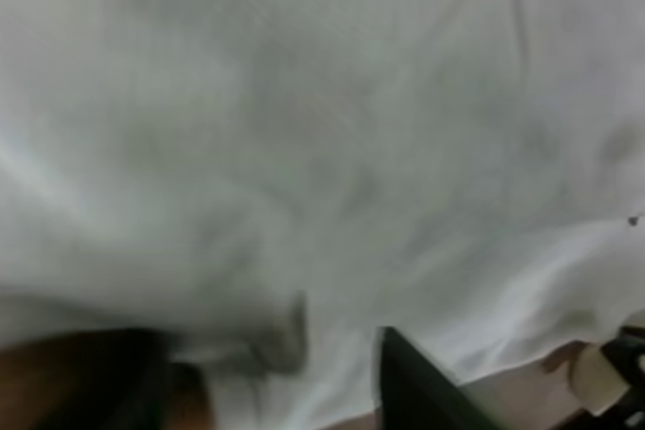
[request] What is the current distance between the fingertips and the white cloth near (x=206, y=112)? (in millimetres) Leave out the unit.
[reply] 50
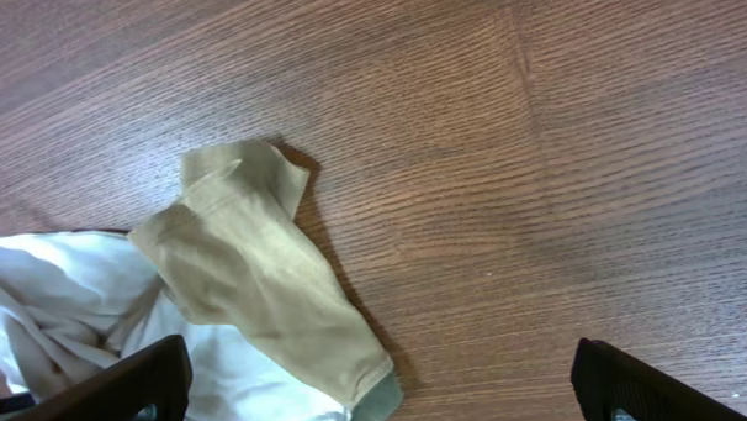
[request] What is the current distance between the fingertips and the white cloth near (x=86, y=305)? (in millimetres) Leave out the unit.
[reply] 230
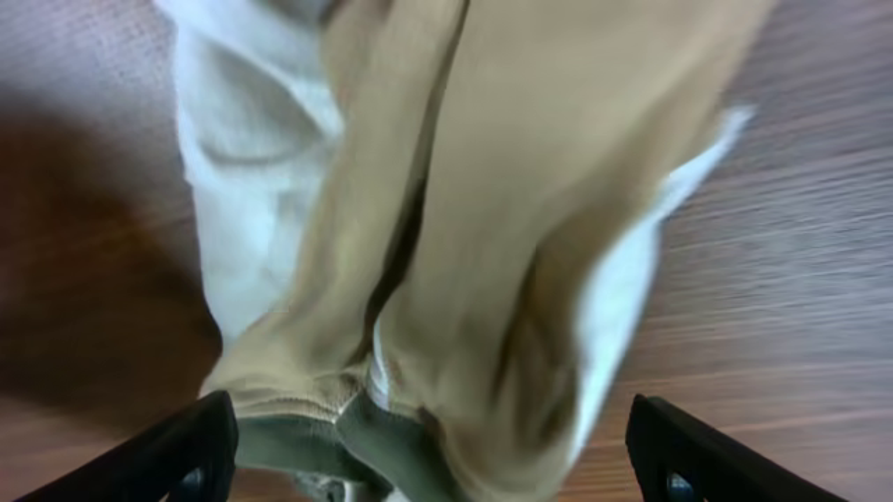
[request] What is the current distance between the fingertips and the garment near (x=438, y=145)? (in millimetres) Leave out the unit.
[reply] 69
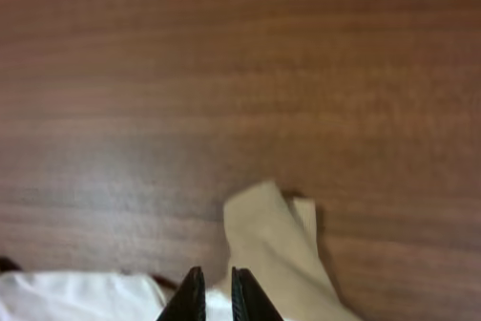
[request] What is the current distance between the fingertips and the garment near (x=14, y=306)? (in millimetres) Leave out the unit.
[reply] 177
